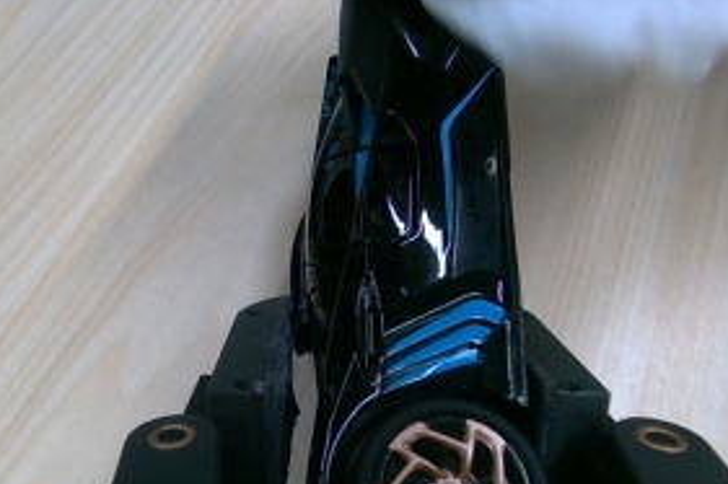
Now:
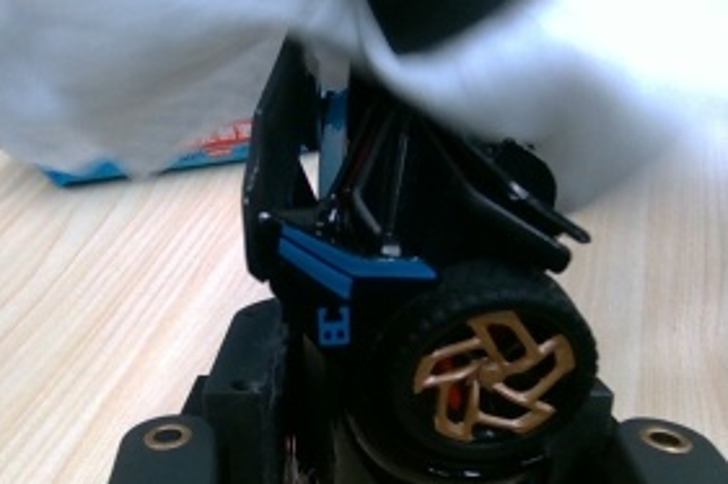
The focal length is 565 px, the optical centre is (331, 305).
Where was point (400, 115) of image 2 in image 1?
moved
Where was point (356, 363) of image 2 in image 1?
moved
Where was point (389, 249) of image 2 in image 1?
moved
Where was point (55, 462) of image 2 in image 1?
[31, 277]
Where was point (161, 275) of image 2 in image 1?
[163, 55]
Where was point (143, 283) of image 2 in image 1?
[139, 64]
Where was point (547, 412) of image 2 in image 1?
moved
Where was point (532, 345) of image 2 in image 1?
moved
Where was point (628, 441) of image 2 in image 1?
on the gripper
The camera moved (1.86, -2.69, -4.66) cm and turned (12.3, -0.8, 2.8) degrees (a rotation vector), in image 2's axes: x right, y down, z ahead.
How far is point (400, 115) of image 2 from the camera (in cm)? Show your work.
In image 1: it moved, so can't triangulate
Depth ≈ 6.9 cm
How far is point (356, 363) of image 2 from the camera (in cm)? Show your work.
In image 1: it moved, so can't triangulate
Depth ≈ 7.0 cm
